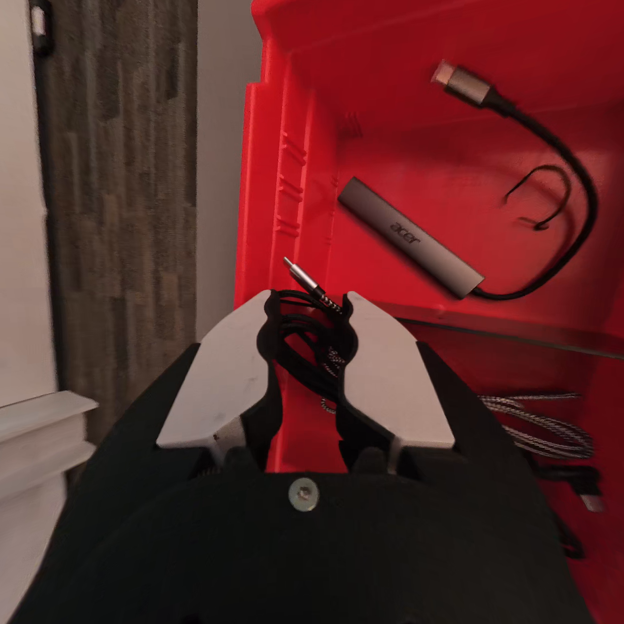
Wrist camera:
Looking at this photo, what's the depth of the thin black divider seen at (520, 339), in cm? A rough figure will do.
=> roughly 12 cm
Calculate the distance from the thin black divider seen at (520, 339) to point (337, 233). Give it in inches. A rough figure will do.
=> roughly 6 in
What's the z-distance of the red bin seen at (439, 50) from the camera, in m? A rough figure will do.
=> roughly 0.13 m
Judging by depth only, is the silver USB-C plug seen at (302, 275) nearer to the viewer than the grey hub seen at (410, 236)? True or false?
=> true
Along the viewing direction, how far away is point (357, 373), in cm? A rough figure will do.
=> roughly 8 cm
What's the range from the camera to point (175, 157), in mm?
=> roughly 1283 mm
